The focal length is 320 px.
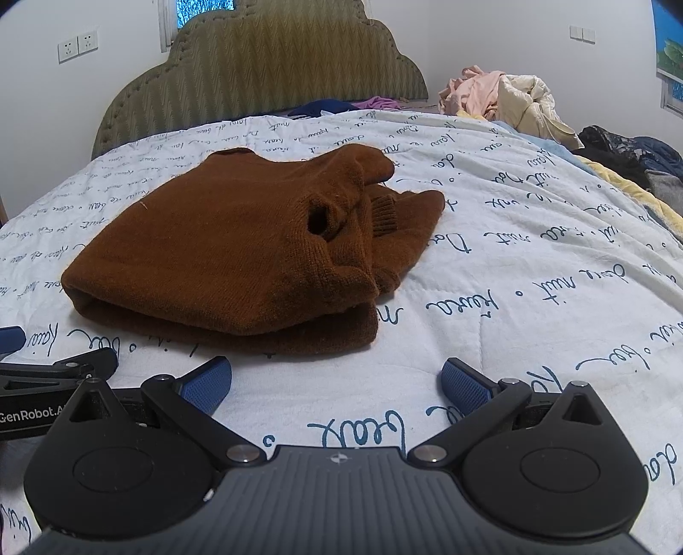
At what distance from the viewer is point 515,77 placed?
2.285 ft

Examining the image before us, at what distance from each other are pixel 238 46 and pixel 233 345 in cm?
146.5

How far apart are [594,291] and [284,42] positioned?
161.3 centimetres

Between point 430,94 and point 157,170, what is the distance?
2266 millimetres

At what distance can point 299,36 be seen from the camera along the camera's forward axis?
1.213 m

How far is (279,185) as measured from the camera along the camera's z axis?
0.239 meters

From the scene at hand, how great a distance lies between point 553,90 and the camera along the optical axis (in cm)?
138.9

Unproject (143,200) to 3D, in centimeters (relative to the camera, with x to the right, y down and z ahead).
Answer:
(-14.8, -6.5, 20.2)

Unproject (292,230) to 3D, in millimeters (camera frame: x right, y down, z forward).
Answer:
(-21, -25, 142)

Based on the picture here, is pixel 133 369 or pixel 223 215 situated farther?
pixel 223 215

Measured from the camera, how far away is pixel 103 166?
1.649 ft

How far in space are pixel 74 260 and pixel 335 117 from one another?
2.117 feet

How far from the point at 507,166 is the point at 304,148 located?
0.314 meters

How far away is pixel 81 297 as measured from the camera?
155 millimetres

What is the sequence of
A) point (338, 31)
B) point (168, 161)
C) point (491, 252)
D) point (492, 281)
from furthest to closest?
1. point (338, 31)
2. point (168, 161)
3. point (491, 252)
4. point (492, 281)

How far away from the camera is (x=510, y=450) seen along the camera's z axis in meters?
0.052

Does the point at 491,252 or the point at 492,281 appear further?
the point at 491,252

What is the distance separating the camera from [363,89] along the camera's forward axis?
64.49 inches

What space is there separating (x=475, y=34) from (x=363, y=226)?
2360 mm

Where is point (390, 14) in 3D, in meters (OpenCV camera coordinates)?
(0.335, -1.770, 1.499)

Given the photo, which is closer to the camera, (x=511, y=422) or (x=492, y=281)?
(x=511, y=422)

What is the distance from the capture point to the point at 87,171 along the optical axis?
1.655 feet

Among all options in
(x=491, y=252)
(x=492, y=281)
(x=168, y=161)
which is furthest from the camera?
(x=168, y=161)
